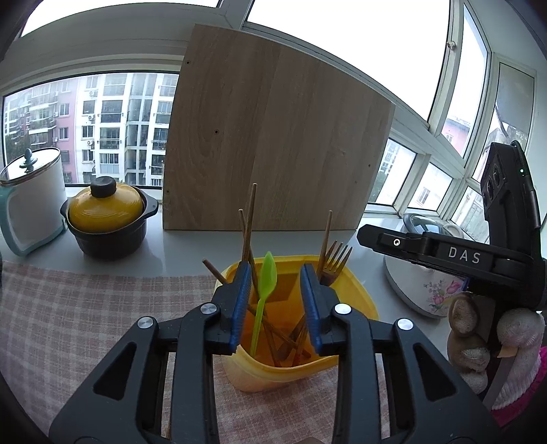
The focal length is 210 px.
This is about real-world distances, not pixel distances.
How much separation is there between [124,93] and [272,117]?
0.346 metres

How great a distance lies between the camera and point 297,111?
391 millimetres

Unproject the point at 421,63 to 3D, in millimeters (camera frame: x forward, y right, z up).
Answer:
(528, 602, 623)

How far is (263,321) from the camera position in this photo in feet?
0.627

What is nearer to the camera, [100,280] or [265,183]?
[100,280]

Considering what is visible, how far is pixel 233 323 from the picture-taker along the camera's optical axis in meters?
0.074

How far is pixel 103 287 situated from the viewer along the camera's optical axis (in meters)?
0.232

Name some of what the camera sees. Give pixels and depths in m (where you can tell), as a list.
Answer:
- checked cloth [85, 307]
- fork [329, 276]: 0.223 m
- green spoon [265, 290]: 0.170 m
- yellow tub [291, 368]: 0.110 m

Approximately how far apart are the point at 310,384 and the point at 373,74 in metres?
0.790

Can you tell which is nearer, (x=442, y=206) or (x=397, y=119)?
(x=397, y=119)

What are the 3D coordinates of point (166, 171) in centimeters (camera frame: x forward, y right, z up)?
(35.0, -20.1, 8.2)

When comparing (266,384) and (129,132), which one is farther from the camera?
(129,132)

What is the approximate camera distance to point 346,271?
0.219m

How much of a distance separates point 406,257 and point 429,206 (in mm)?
1391

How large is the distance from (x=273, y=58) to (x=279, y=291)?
0.397 metres

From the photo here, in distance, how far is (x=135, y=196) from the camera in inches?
12.40

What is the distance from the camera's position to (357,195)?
571mm

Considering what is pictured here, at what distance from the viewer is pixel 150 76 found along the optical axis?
0.325 m
